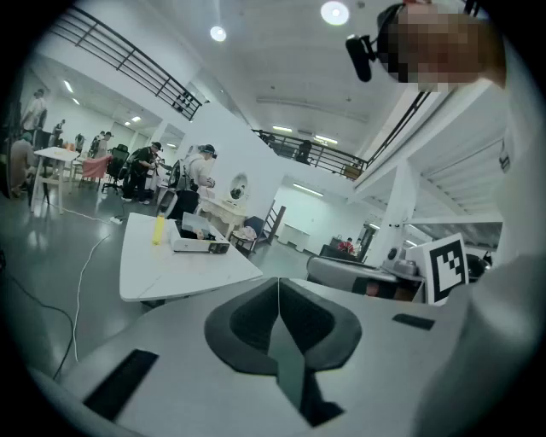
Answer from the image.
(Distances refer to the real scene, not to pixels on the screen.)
### How far off is the spot at x=333, y=213 from the spot at x=304, y=126? A rough figure will do.
They're about 5.1 meters apart.

### How distant is the spot at x=232, y=195 from the spot at x=323, y=122? A rough figure will do.
I get 5.9 meters.

### quick q: the spot at x=304, y=126 under 3 meters from the cam?
No.

### What's the distance to the spot at x=375, y=171 from the camera position? A rough figure will do.
Maybe 2.1 meters.

### what is distance of the spot at x=333, y=213 to the camera
A rough figure will do.
Depth: 4.8 meters.

### Say how far the spot at x=364, y=119 is from the spot at x=375, y=171. A rough figure will do.
That's roughly 3.9 meters.

### Could you estimate how far the spot at x=364, y=119 is from the camera? A rough figure will do.
I'd estimate 3.9 meters.

